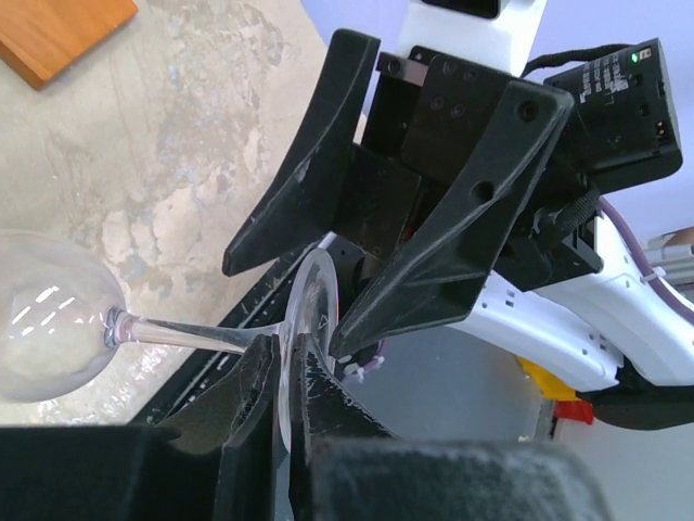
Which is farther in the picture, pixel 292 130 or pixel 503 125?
pixel 292 130

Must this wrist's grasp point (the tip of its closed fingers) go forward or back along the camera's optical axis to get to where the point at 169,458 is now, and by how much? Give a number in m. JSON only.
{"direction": "back", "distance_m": 0.110}

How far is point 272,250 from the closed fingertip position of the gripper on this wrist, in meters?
0.074

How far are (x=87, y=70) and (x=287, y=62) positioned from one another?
0.249 metres

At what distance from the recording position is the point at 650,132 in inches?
9.11

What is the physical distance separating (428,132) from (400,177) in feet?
0.079

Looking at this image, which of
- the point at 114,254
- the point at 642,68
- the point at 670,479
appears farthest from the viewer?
the point at 670,479

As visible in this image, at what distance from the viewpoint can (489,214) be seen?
192mm

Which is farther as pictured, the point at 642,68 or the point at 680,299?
the point at 680,299

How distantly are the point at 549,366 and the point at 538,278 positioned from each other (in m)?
0.170

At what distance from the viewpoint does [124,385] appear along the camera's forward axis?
13.53 inches

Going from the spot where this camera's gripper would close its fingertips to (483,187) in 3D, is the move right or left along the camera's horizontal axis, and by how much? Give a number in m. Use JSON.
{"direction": "right", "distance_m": 0.069}

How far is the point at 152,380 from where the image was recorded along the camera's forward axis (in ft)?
1.185

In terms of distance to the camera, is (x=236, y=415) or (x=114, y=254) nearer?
(x=236, y=415)

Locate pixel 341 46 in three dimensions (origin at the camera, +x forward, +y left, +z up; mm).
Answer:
(211, 3, 97)

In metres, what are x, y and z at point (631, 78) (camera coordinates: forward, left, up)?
(0.225, -0.132, 0.084)

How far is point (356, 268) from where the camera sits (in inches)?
18.99

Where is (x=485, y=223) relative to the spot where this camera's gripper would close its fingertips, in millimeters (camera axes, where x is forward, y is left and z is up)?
(47, -75, 42)

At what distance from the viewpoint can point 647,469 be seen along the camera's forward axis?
2257 mm

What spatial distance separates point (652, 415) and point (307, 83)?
49.9cm

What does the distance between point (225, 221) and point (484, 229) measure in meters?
0.303

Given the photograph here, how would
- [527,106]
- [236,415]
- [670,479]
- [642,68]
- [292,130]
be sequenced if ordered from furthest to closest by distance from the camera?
[670,479], [292,130], [642,68], [527,106], [236,415]

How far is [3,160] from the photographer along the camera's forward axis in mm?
310

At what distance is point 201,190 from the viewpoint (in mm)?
429

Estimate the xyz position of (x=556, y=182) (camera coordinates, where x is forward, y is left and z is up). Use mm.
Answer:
(274, -119, 44)

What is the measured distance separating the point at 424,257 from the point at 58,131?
31.5 centimetres

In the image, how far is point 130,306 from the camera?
1.176 feet
